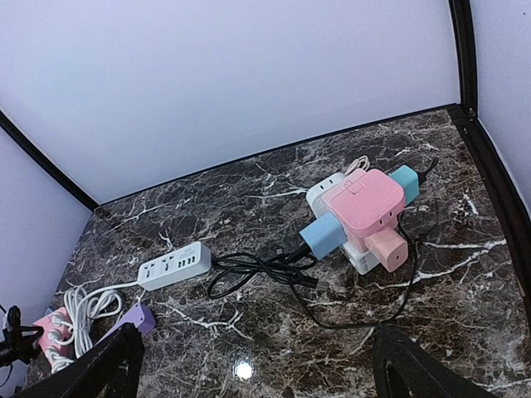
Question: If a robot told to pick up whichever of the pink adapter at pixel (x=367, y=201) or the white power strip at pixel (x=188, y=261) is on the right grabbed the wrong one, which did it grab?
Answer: the white power strip

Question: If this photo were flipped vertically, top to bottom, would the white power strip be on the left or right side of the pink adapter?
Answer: left

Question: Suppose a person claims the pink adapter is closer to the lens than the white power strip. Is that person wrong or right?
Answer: right

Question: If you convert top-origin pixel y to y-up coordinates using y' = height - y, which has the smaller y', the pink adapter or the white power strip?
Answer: the white power strip

